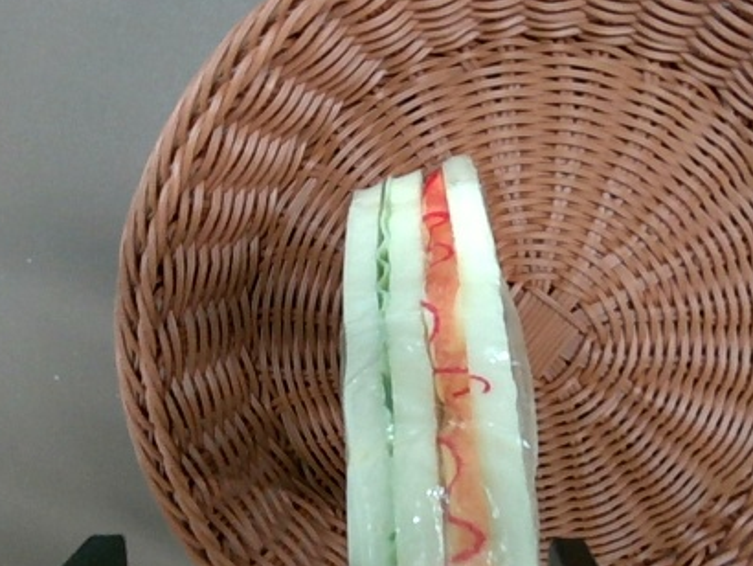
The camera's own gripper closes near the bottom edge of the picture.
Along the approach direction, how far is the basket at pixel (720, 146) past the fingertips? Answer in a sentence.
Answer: Moving straight along its axis, the tool tip reaches the level of the basket at pixel (720, 146) after 0.115 m.
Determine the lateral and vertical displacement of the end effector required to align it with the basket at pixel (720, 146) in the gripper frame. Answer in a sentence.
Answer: In the end effector's frame, pointing the fingers straight at the basket at pixel (720, 146) calls for a shift of 0.132 m to the right and 0.099 m up.
